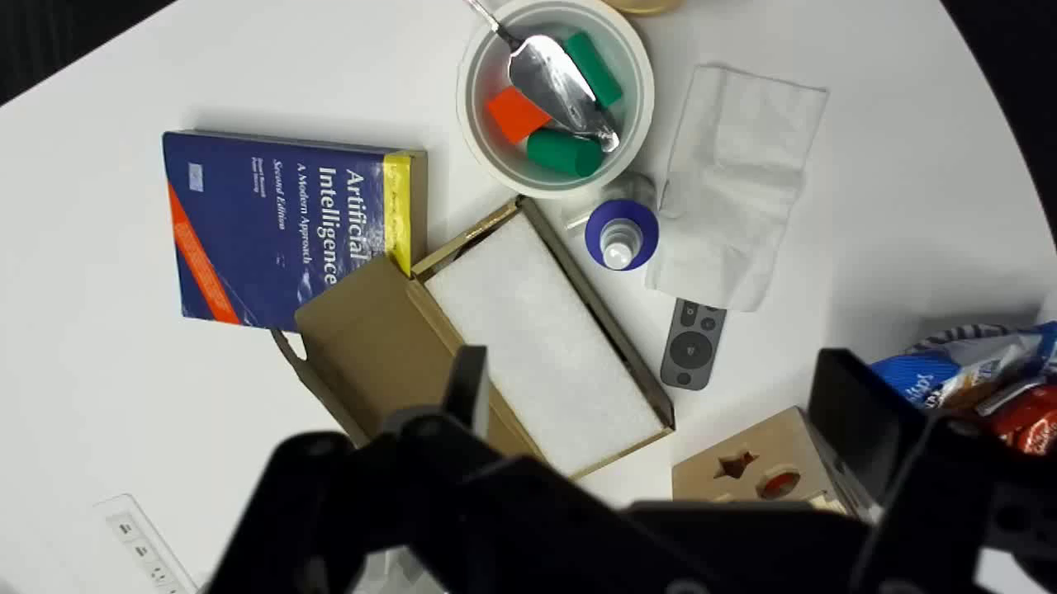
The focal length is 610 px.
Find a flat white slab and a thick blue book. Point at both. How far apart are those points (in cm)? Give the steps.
Flat white slab: pixel (541, 338), depth ~ 55.5 cm
Thick blue book: pixel (264, 218), depth ~ 56.7 cm
Difference in the image plane ~ 28.2 cm
Depth difference = 56.7 - 55.5 = 1.2 cm
Distance = sqrt(difference in the image plane**2 + depth difference**2) = sqrt(28.2**2 + 1.2**2) = 28.2 cm
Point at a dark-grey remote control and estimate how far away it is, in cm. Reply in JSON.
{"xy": [693, 346], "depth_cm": 57.0}
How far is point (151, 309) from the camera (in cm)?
65.8
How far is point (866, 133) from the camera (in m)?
0.486
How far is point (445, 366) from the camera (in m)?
0.559
